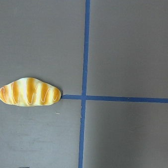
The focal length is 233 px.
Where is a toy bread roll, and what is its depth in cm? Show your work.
Position in the image: (29, 92)
Edges: (29, 77), (29, 106)
Apparent size = 106 − 77 = 29 px
Actual size ≈ 5.8 cm
Distance = focal length × actual size ÷ apparent size = 233 × 5.8 ÷ 29 = 46.6 cm
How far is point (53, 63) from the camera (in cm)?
49.4
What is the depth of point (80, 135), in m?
0.507
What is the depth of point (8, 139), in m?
0.512
